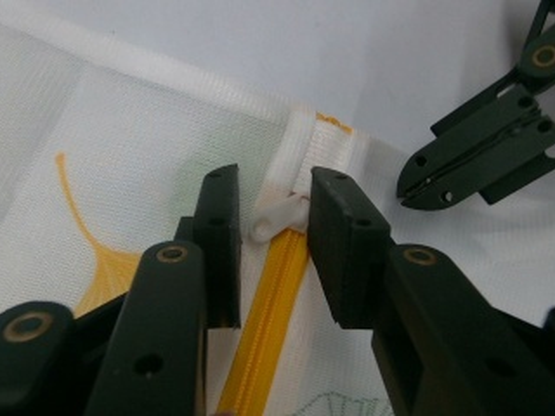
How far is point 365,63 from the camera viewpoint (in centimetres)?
14.1

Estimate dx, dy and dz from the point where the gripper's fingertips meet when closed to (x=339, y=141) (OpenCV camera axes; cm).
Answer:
(1.7, -2.7, 0.5)

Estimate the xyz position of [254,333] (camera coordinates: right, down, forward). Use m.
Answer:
(-0.006, 0.034, 0.100)

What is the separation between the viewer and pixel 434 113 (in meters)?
0.142

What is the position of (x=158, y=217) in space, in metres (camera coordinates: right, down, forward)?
(-0.033, 0.003, 0.102)

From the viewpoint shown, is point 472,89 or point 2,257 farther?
point 472,89

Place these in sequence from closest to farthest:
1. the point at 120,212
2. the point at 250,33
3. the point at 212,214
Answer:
1. the point at 212,214
2. the point at 120,212
3. the point at 250,33

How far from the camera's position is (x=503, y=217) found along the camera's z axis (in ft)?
0.433

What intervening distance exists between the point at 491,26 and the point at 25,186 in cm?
18.8

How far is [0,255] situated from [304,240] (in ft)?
0.263

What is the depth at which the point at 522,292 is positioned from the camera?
128 mm

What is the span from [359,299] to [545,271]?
0.094 metres

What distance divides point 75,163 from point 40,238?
0.022 metres

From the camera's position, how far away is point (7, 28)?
0.351ft

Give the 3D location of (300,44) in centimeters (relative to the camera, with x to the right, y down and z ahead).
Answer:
(0.8, -5.9, 13.6)

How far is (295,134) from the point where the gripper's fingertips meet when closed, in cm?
2.9

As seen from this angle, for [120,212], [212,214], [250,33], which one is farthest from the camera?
[250,33]

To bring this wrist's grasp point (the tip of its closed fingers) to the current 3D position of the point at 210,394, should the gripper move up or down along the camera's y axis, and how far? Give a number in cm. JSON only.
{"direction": "down", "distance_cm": 4.0}

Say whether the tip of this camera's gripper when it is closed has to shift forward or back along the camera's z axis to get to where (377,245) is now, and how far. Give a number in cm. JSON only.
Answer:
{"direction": "back", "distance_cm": 4.1}

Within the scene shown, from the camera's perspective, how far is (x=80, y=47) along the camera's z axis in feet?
0.365

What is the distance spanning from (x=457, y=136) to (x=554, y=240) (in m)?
0.064

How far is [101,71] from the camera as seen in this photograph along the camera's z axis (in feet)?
0.362

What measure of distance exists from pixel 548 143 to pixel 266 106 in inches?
2.94

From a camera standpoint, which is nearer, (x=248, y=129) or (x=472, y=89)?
(x=248, y=129)

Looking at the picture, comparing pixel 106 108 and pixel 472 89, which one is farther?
pixel 472 89

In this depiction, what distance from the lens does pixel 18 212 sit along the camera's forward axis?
93 millimetres

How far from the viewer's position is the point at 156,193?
0.341ft
